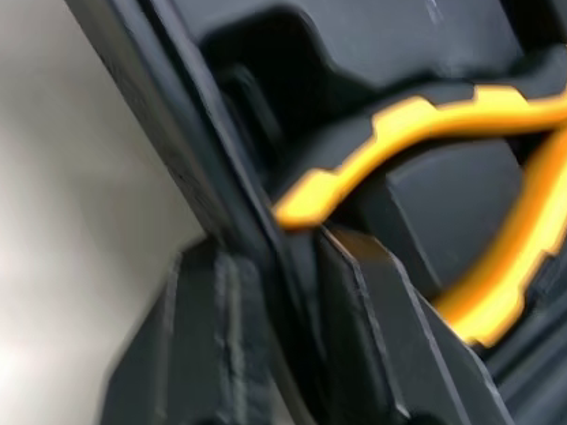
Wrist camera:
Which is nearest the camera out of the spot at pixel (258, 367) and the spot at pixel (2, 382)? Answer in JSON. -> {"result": "spot at pixel (258, 367)"}
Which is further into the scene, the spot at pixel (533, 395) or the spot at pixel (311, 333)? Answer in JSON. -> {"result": "spot at pixel (533, 395)"}
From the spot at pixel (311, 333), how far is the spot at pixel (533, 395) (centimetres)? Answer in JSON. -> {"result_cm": 5.2}
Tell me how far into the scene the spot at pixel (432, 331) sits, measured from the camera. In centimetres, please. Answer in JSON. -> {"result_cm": 6.5}
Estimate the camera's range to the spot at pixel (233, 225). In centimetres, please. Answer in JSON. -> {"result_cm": 7.8}
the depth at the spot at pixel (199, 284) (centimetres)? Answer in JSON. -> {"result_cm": 7.2}
